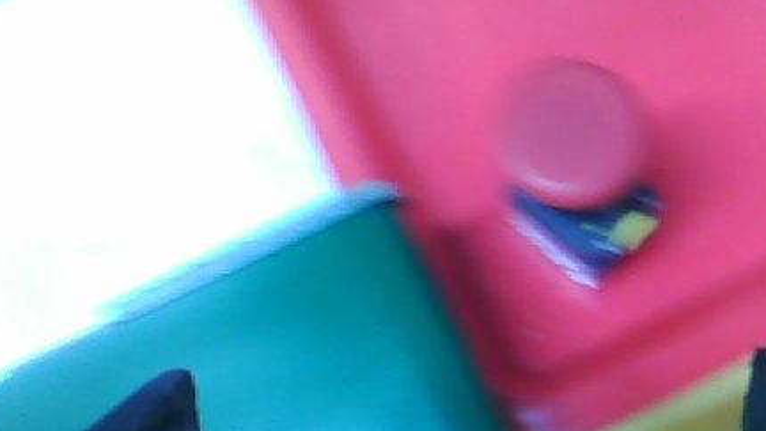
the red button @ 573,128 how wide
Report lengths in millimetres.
35
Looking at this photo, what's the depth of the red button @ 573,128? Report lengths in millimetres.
216
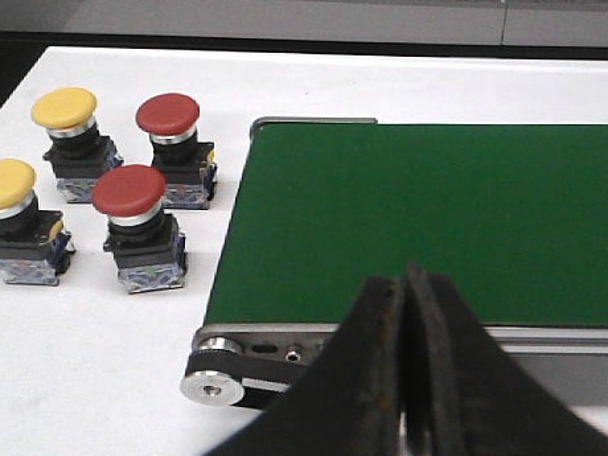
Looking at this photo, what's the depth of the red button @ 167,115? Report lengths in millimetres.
401
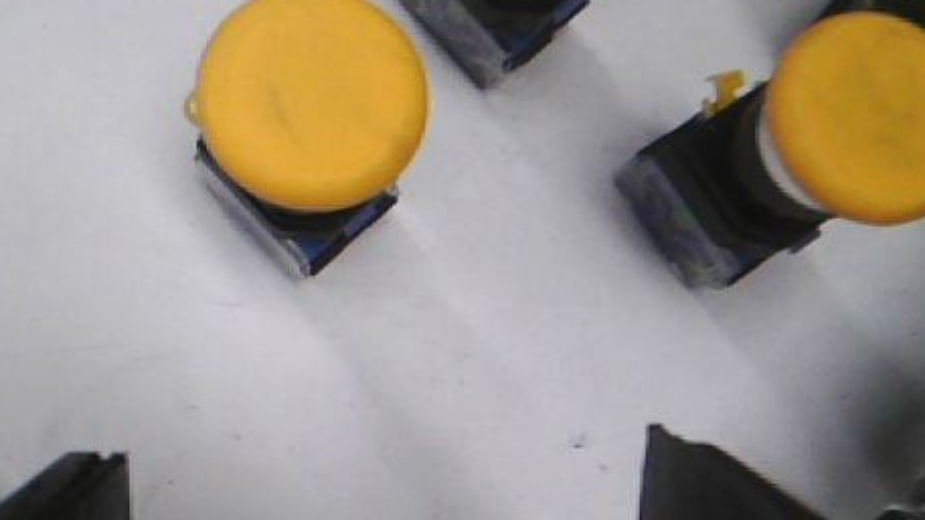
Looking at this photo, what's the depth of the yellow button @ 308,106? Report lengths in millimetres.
159
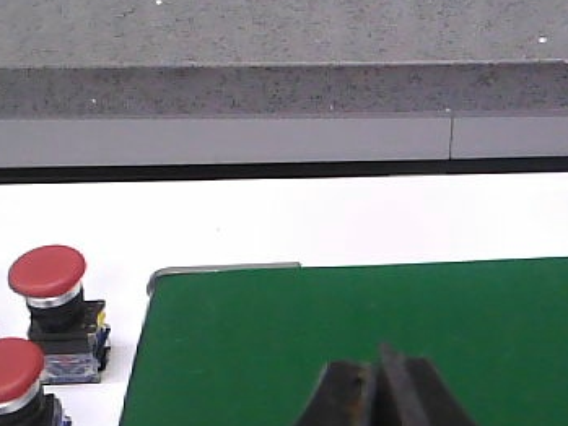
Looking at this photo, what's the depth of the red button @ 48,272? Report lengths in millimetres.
409
